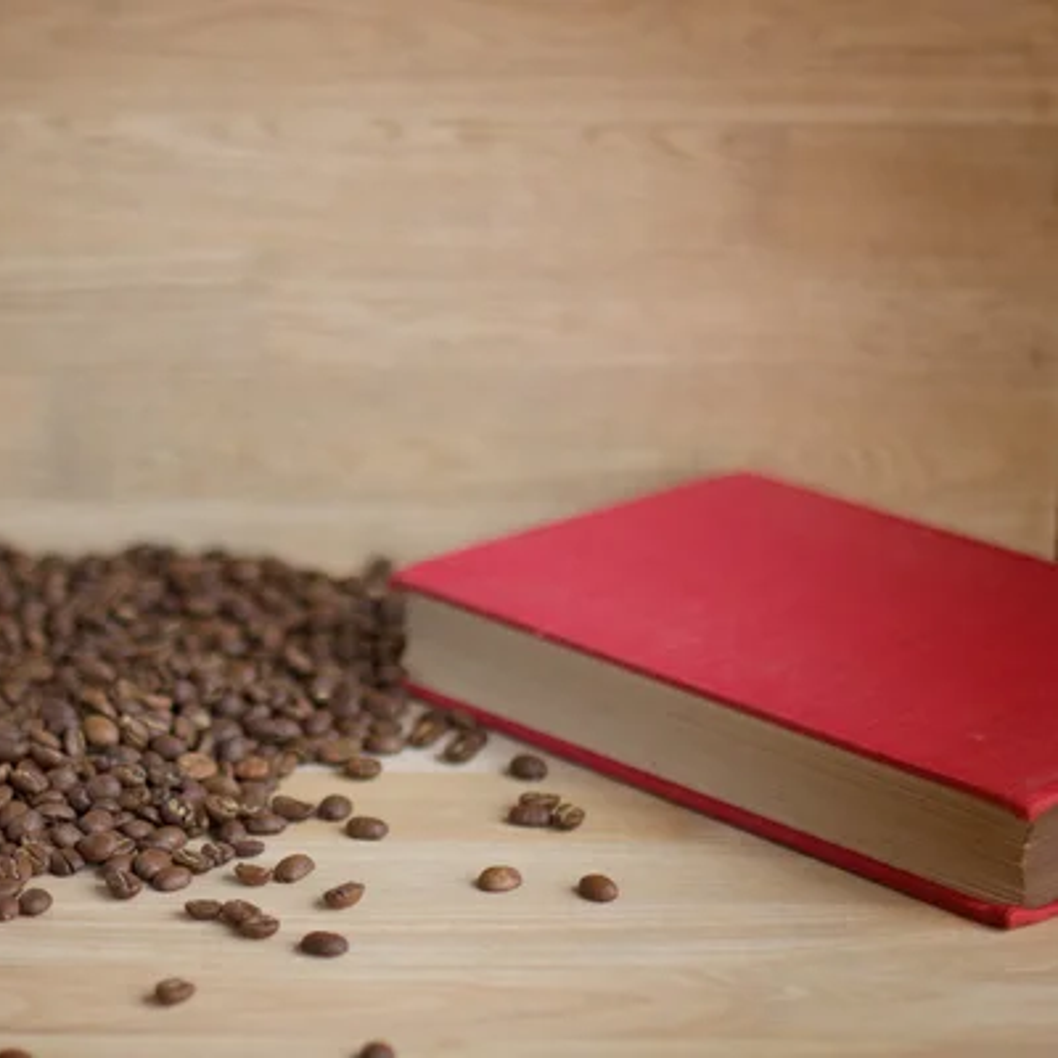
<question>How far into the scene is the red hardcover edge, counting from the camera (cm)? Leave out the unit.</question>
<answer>100</answer>
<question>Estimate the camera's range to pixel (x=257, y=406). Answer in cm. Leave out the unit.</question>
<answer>119</answer>
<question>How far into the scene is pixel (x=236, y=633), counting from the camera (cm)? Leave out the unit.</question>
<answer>113</answer>
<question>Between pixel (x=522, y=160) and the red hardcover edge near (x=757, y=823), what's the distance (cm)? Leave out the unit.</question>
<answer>26</answer>
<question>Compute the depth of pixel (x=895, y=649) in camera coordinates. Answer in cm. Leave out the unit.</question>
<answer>103</answer>
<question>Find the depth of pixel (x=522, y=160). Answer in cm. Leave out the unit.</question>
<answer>116</answer>
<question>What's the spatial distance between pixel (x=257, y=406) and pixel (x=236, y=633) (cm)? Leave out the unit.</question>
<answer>9</answer>
